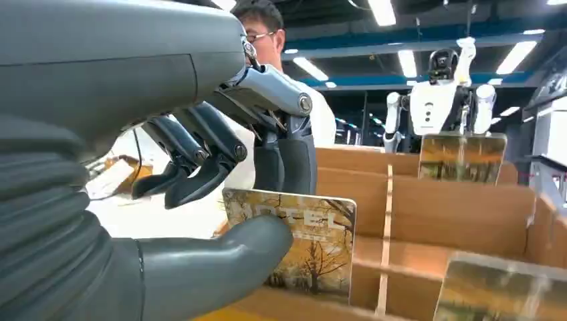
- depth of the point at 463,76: 4.5 feet
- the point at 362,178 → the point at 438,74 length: 5.0 feet
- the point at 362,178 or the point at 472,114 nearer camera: the point at 362,178
